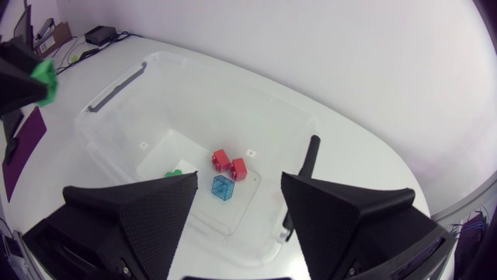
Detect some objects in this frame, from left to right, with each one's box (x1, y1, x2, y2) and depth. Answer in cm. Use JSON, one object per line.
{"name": "clear plastic bin", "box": [75, 52, 318, 266], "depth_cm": 33.8}
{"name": "blue translucent block", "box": [211, 175, 235, 201], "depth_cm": 28.1}
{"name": "red block", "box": [212, 149, 230, 172], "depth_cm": 31.2}
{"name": "red block", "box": [230, 158, 247, 180], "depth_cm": 30.7}

